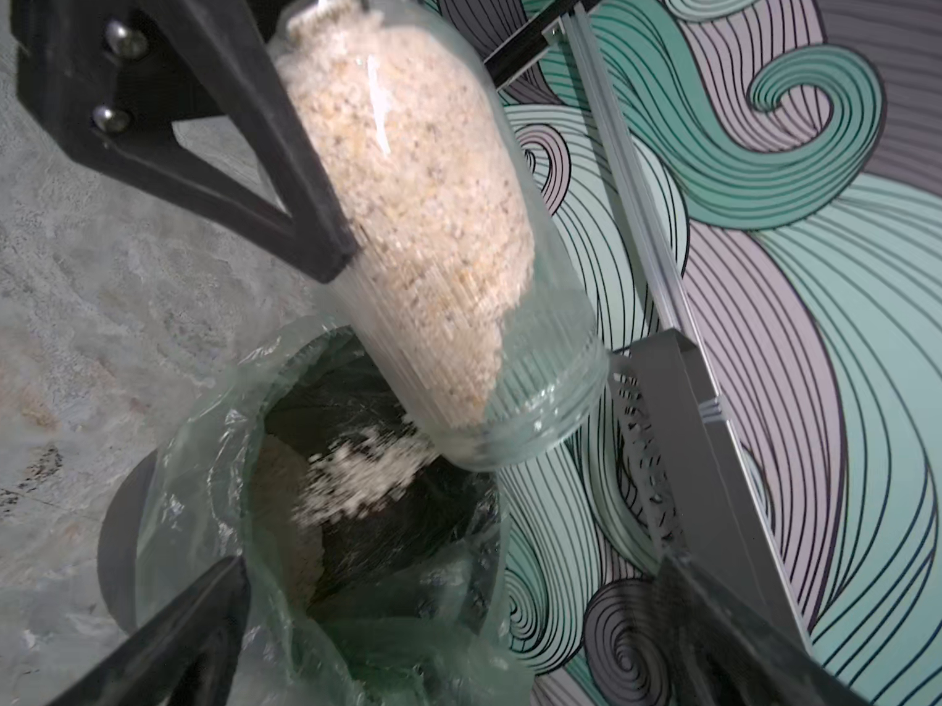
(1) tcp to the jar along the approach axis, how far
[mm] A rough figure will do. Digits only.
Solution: 53
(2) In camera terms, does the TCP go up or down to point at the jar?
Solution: up
